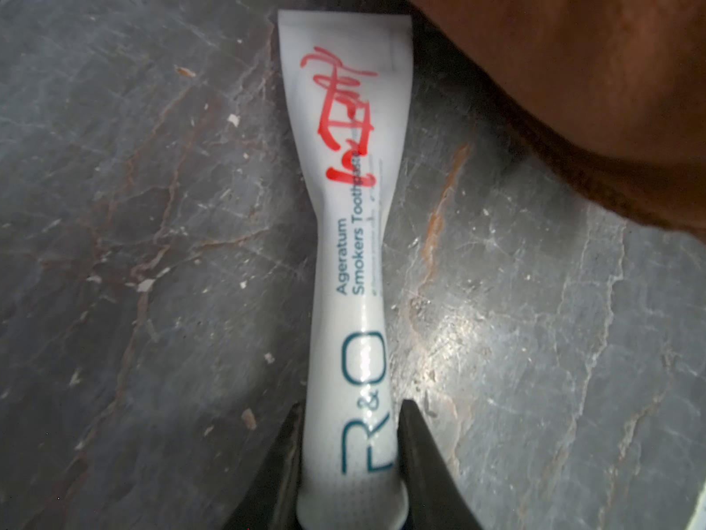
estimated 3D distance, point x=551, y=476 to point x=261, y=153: 6 in.
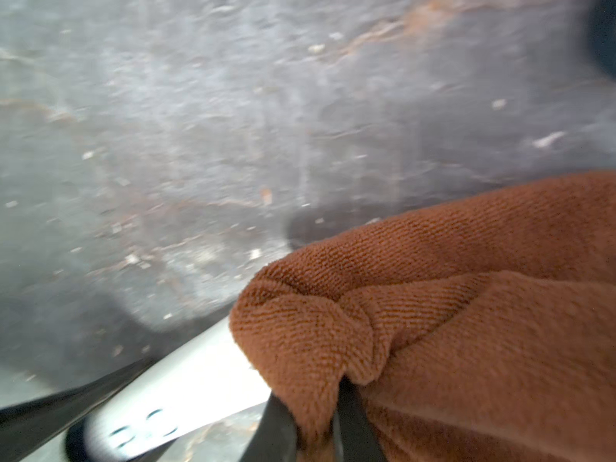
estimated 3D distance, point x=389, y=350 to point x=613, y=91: 4 in.
